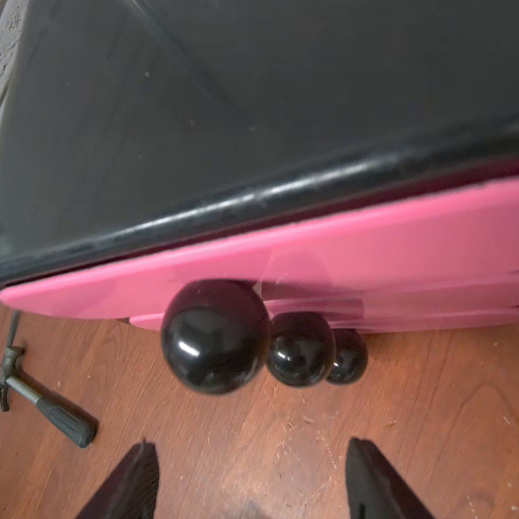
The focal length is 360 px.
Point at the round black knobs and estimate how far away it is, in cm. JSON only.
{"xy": [215, 335], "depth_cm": 7.9}
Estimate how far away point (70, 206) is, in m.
0.09
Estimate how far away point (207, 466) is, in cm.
25.9
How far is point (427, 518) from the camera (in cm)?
6.9
